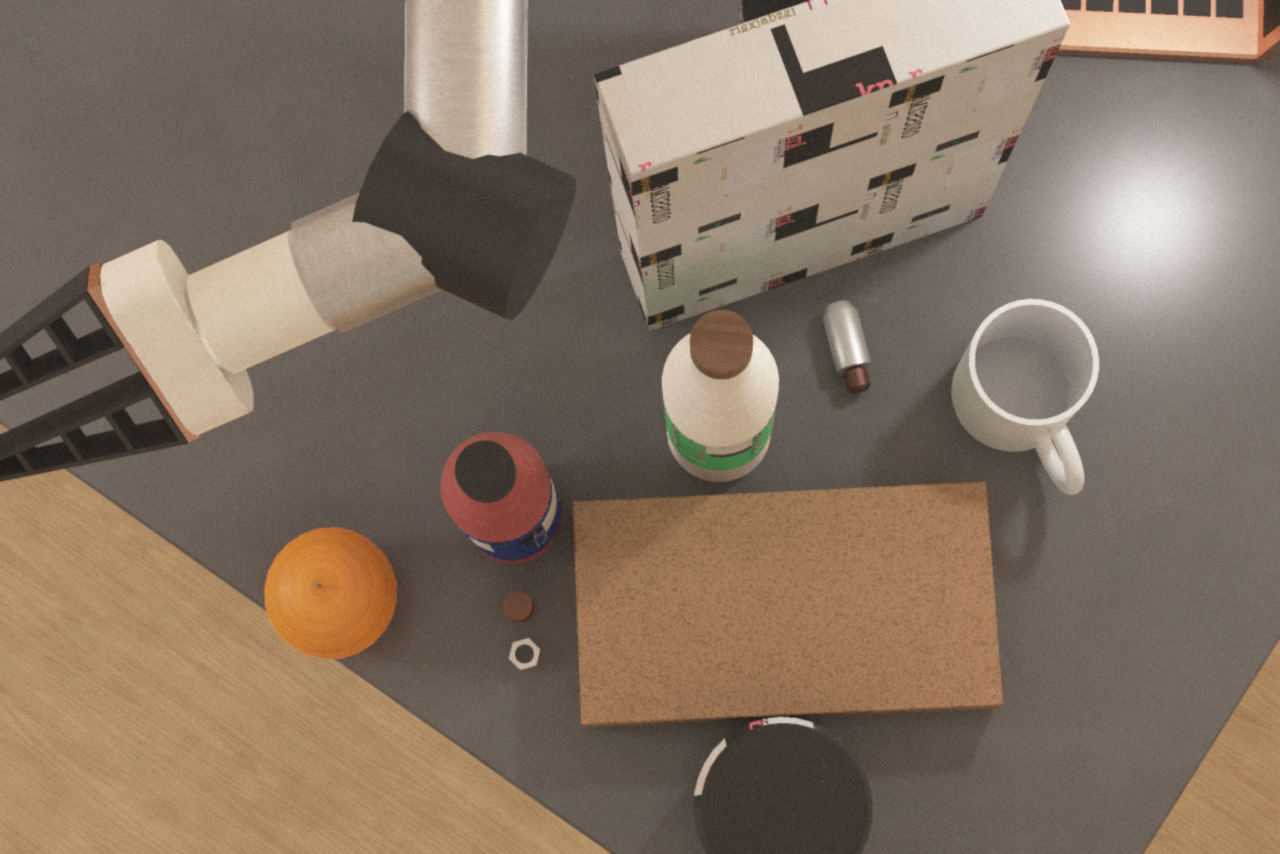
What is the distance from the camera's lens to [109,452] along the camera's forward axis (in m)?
0.922

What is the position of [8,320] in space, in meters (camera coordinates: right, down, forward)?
(-0.373, -0.063, 1.219)

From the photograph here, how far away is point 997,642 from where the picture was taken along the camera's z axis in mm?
1132

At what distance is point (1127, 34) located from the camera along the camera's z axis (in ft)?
3.991

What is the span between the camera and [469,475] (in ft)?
3.381

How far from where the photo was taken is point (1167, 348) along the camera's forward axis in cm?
119.3

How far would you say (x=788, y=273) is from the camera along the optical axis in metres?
1.184

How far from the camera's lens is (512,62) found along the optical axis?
2.881 feet

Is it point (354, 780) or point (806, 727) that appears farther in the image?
point (354, 780)

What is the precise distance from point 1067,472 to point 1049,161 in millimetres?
207

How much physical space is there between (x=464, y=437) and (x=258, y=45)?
0.898 feet

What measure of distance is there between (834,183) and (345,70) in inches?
14.00

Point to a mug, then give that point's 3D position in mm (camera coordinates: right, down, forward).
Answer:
(1028,382), at (224, -26, 1188)

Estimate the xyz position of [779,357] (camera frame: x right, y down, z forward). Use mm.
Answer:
(81, -40, 1200)

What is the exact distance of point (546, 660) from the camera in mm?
1172

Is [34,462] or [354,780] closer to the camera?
[34,462]

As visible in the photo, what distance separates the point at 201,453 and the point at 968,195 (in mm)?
465

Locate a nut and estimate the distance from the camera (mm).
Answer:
(517, 647), 1165 mm

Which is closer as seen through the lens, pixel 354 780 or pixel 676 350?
pixel 676 350
